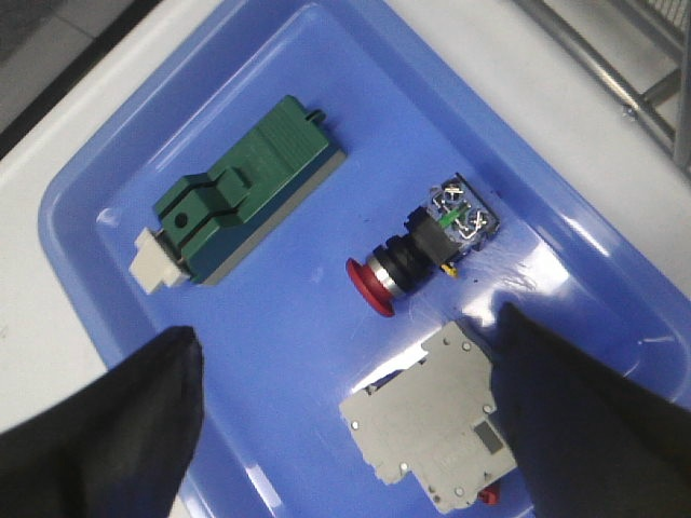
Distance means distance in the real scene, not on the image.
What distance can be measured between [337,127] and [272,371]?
0.150 meters

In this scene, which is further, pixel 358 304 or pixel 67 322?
pixel 67 322

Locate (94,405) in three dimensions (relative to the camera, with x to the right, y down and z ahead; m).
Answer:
(-0.037, 0.025, 0.078)

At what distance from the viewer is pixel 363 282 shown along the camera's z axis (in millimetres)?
268

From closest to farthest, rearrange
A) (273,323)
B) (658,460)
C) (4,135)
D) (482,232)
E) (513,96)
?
(658,460) < (482,232) < (513,96) < (273,323) < (4,135)

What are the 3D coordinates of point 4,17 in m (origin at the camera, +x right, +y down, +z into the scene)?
(-0.208, -0.133, 0.325)

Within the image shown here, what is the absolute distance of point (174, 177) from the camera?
35.1 centimetres

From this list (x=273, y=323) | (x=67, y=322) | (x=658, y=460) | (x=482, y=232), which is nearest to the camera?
(x=658, y=460)

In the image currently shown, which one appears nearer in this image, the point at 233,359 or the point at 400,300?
the point at 400,300

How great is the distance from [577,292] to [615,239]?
0.130 feet

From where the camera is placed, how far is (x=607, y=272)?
0.242 m

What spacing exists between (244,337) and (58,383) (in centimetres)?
15.0

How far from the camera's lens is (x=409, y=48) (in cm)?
28.2

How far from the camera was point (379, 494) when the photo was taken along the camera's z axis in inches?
11.20

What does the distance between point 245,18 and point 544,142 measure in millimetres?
192

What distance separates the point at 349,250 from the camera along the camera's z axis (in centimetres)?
30.7

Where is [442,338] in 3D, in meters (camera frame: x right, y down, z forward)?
(0.045, 0.049, 0.250)

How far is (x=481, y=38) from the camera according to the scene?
30.0cm

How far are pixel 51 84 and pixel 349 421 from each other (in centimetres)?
33.2

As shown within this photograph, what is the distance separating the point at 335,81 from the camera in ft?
1.061

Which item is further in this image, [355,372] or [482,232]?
[355,372]

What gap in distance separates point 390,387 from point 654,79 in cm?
20.0

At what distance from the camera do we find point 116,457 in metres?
0.077
